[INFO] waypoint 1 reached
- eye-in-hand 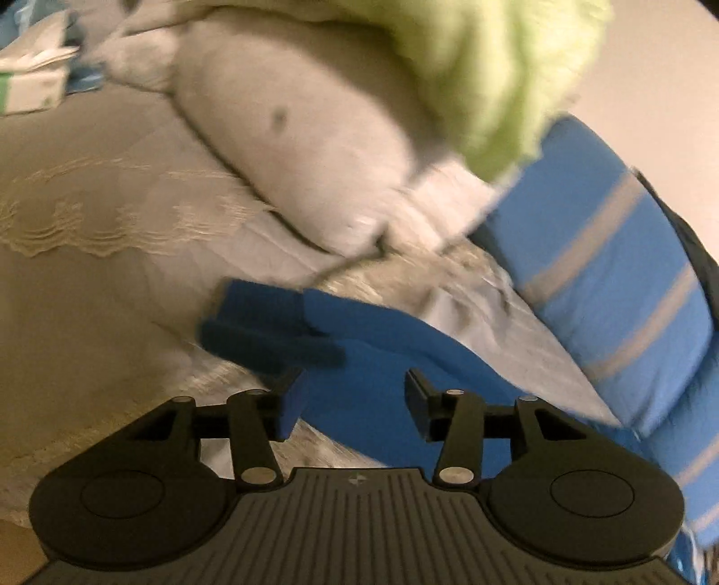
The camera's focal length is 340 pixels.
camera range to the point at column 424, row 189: 0.351 metres
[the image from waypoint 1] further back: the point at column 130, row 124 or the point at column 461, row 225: the point at column 461, row 225
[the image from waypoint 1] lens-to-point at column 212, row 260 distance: 0.253 metres
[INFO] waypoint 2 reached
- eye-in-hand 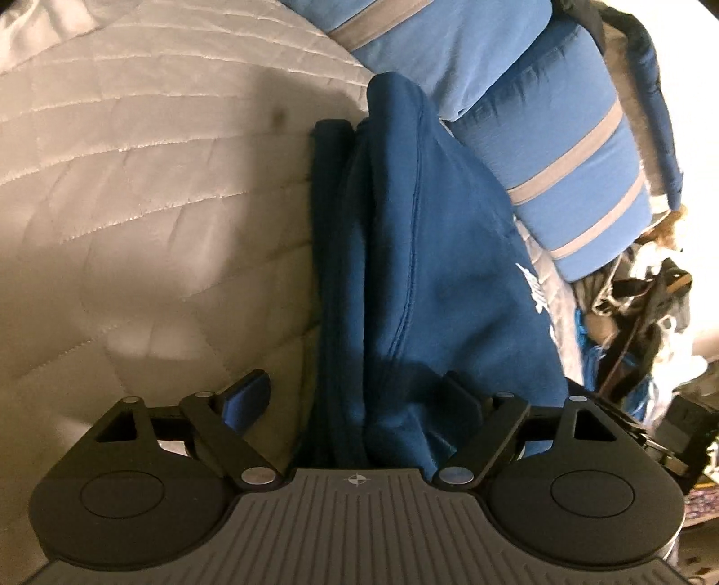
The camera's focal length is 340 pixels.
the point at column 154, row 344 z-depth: 0.101 metres
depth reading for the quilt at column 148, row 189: 0.115 metres
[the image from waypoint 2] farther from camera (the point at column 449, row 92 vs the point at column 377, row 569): the point at column 449, row 92
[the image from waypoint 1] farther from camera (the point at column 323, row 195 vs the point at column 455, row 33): the point at column 323, row 195
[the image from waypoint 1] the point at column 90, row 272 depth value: 0.177 metres
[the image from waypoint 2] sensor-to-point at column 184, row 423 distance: 0.080 metres
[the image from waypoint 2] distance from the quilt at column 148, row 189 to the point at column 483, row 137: 0.460 metres
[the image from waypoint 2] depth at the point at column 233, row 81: 0.170 metres
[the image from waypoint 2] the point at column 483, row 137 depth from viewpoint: 0.427 metres
